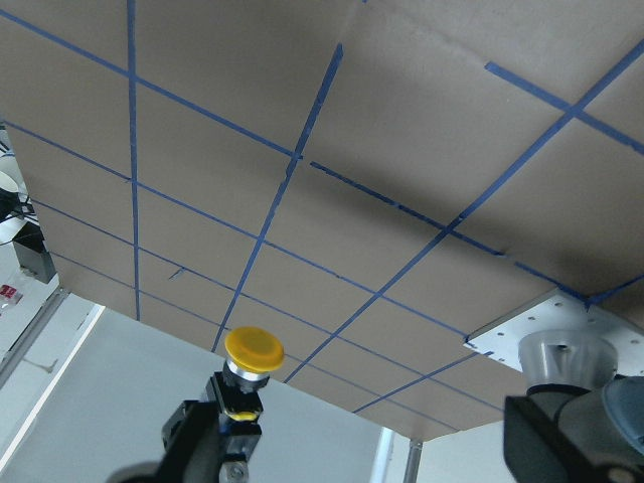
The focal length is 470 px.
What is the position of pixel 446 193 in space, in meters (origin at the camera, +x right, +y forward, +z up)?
(0.163, 0.620, 0.066)

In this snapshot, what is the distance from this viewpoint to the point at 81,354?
229.5 cm

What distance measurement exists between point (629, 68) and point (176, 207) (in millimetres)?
687

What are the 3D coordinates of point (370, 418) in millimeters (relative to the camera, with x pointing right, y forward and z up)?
(149, 1461, -547)

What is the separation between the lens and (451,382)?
1.085 m

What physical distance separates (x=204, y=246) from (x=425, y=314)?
0.446m

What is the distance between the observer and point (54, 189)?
89.9 centimetres

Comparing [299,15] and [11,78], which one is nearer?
[299,15]

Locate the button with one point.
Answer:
(254, 349)

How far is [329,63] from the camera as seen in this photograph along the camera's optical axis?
1.701 ft

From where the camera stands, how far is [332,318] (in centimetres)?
101.0

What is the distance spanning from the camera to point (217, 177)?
735 millimetres

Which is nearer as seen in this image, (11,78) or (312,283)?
(11,78)

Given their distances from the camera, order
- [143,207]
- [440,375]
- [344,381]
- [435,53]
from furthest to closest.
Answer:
1. [344,381]
2. [440,375]
3. [143,207]
4. [435,53]

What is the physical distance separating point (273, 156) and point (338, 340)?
1.827 ft

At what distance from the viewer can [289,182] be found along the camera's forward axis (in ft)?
2.284

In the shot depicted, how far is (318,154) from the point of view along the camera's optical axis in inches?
24.95

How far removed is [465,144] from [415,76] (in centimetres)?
10.5
